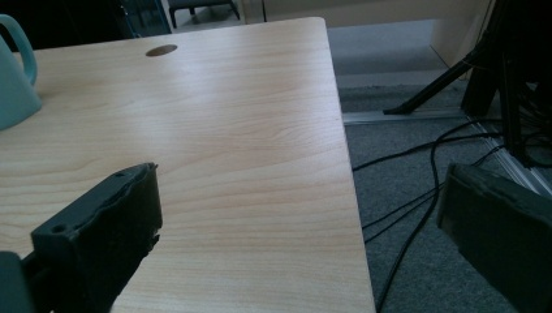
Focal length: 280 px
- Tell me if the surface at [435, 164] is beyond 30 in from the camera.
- Yep
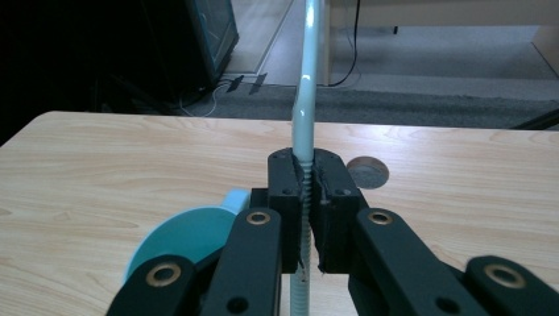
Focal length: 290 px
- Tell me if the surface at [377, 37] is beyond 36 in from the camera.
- Yep
